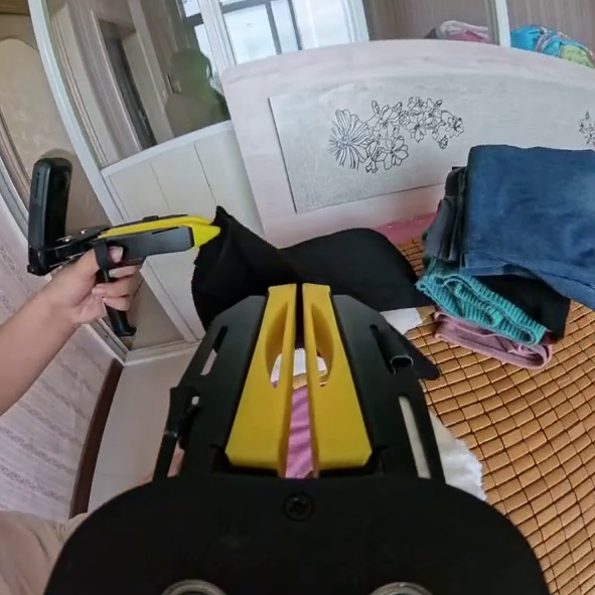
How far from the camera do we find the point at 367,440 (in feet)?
0.204

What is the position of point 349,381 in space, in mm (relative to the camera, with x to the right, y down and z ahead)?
(15, 23, 76)

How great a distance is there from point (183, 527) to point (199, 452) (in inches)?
0.77

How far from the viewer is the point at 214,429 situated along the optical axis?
0.209 ft

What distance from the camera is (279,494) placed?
0.047m

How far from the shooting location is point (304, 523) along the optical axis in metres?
0.043

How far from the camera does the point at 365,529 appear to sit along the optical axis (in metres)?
0.041

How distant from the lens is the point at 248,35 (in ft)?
1.982

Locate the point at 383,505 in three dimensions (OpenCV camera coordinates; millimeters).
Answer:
(16, 41, 45)

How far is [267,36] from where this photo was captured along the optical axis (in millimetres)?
608

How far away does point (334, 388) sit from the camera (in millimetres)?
74

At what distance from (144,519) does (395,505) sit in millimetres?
49

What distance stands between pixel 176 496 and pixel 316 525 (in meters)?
0.028

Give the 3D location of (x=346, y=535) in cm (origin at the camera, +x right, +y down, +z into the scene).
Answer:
(0.9, 4.4, 4.1)

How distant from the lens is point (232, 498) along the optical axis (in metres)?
0.046

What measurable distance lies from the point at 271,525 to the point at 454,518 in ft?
0.117
